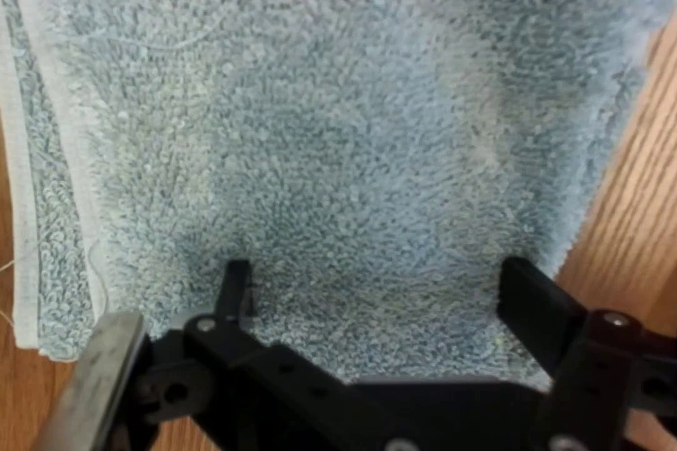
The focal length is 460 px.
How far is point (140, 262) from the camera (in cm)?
16.0
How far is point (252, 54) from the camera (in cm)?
13.8
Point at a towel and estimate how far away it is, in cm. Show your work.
Position in the image: (359, 143)
Edges: (12, 190), (595, 190)
Apparent span = 595 - 12 = 583 px
Physical span ≈ 19.4 cm
Depth = focal length × physical span / apparent span = 460 × 19.4 / 583 = 15.3 cm
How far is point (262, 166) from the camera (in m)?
0.148
